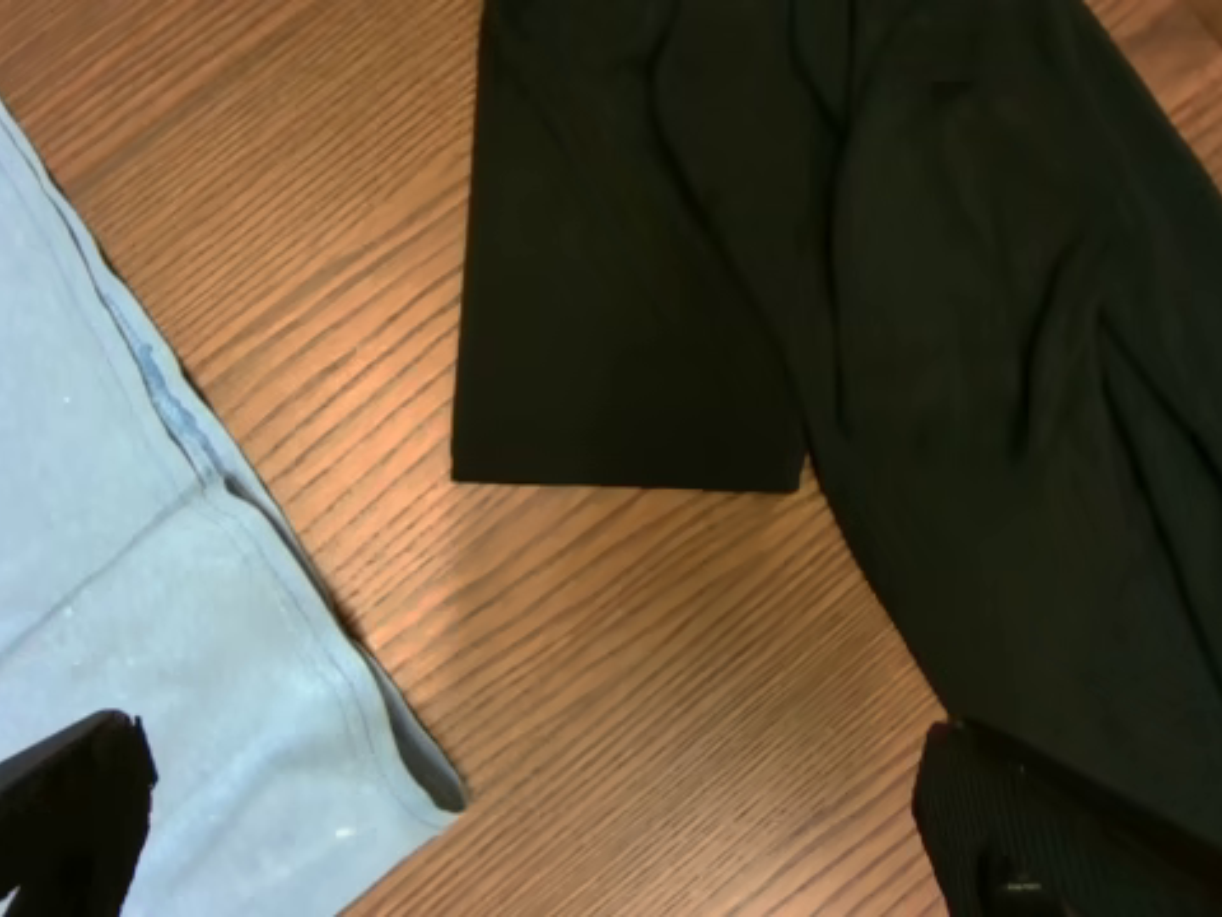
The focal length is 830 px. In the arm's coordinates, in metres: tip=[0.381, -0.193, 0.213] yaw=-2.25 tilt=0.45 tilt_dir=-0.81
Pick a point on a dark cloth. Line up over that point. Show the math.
Dark cloth: at (859, 238)
Spot straight below the gripper: (498, 553)
Offset right in the picture: about 0.138 m
Offset up in the picture: about 0.123 m
Picture right, in the arm's axes = (cos(yaw), sin(yaw)) = (cos(-2.25), sin(-2.25)) = (-0.628, -0.778)
Picture up, in the arm's axes = (-sin(yaw), cos(yaw)) = (0.778, -0.628)
Move = offset right * picture right + offset up * picture up = 0.138 * (-0.628, -0.778) + 0.123 * (0.778, -0.628) = (0.009, -0.185) m
New position = tip + move = (0.381, -0.193) + (0.009, -0.185) = (0.390, -0.378) m
Length of the move = sqrt(0.009^2 + (-0.185)^2) = 0.185 m
Already lined up (within 0.02 m)? 0.185 >= 0.02, so no
